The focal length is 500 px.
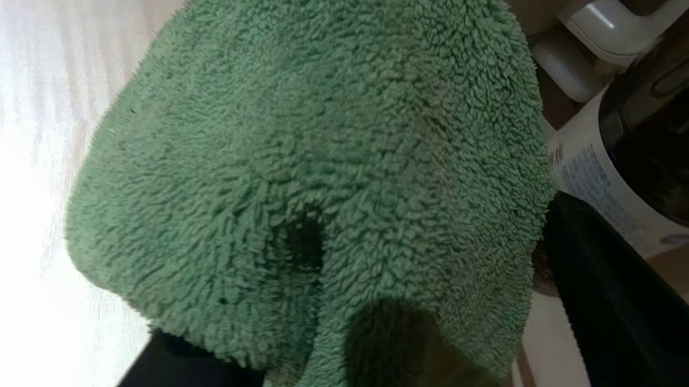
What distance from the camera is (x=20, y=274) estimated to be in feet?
0.656

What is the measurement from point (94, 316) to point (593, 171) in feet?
0.632

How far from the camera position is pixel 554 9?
20.9 centimetres

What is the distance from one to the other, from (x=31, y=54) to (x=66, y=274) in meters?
0.108

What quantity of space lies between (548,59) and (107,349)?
230 mm

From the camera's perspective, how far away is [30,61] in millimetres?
239

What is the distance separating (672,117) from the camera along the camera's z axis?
0.424ft

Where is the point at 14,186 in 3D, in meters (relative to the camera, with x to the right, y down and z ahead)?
(-0.136, -0.002, 0.214)

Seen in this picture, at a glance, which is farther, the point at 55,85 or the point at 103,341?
the point at 55,85

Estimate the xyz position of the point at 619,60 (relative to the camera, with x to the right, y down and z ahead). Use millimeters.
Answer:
(114, -55, 201)

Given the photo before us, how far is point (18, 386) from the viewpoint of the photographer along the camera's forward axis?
18.4 cm

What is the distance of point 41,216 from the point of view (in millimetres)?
211

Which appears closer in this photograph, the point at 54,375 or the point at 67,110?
the point at 54,375

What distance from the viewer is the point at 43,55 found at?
0.241m

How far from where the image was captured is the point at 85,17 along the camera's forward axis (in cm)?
25.5

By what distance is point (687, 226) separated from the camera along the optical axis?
14.4cm

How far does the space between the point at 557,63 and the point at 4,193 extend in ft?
0.815

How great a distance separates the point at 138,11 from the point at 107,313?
0.502 feet

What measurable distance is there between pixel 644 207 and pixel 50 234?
221 millimetres

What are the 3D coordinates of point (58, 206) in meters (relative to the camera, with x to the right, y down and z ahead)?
(-0.118, 0.006, 0.214)
